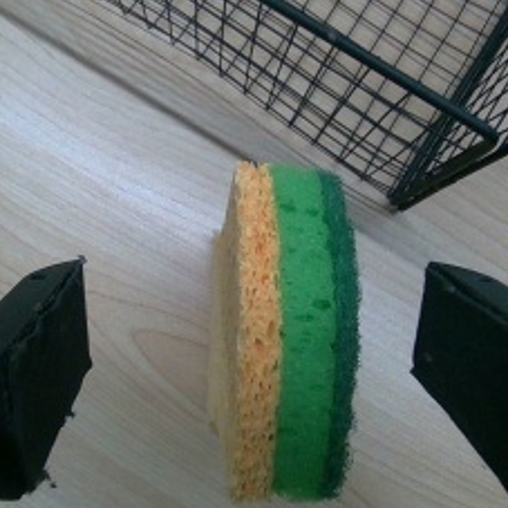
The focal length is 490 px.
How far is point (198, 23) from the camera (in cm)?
21.1
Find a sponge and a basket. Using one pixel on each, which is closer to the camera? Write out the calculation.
Sponge: pixel (285, 309), depth ≈ 10.4 cm
Basket: pixel (459, 63), depth ≈ 22.3 cm
Compare the depths: 10.4 < 22.3
Closer: sponge
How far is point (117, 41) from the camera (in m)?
0.223
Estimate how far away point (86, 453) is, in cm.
19.5
